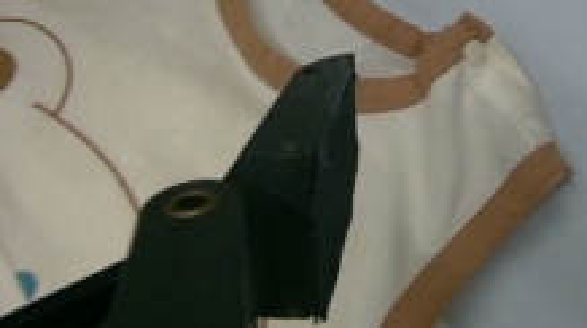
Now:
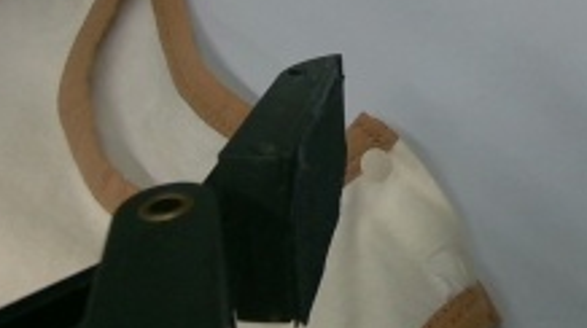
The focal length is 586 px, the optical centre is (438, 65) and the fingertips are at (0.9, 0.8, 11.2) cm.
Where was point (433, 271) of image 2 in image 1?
[523, 128]
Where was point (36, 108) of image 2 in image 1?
[200, 2]
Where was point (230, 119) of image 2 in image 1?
[358, 15]
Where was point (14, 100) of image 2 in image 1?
out of view
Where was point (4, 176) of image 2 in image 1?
[182, 49]
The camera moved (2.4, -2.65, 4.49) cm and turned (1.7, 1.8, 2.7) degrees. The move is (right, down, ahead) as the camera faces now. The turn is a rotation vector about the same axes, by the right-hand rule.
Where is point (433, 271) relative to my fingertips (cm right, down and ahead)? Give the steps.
Same point in image 1: (523, 128)
Lens distortion: small
Without the rotation = (523, 128) rotated by (-1.7, -1.8, -2.7) degrees = (508, 142)
Shift in y = 142 - 271 = -129 px
Pixels from centre = 142 - 65 = 77 px
Depth = (focal length * move down - pixels from centre * move ahead) / shift = (586 * (-2.65) - 77 * 4.49) / (-129) = (-1552.9 - 345.73) / (-129) = -1898.63 / (-129) = 14.7 cm
Right of the camera = (x - centre x) * depth / focal length = (433 - 438) * 14.7 / 586 = -0.1 cm
Down from the camera = (y - centre y) * depth / focal length = (271 - 65) * 14.7 / 586 = 5.2 cm
Offset = (right, down, depth) - fingertips = (-0.1, 5.2, 14.7) - (0.9, 0.8, 11.2) = (-1.0, 4.4, 3.5) cm
Is that point where the fingertips would close? no
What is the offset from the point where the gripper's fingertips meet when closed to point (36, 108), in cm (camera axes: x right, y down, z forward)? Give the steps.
Same point in image 1: (200, 2)
Lens distortion: small
Without the rotation = (200, 2) rotated by (-1.7, -1.8, -2.7) degrees = (177, 31)
Shift in x = 177 - 36 = 141 px
Pixels from centre = 177 - 438 = -261 px
Depth = (focal length * move right - pixels from centre * move ahead) / shift = (586 * 2.4 - (-261) * 4.49) / 141 = (1406.4 - (-1171.89)) / 141 = 2578.29 / 141 = 18.3 cm
Right of the camera: about -12.7 cm
Down from the camera: about 1.4 cm
Offset = (right, down, depth) - fingertips = (-12.7, 1.4, 18.3) - (0.9, 0.8, 11.2) = (-13.6, 0.6, 7.1) cm
Is that point where the fingertips would close? no
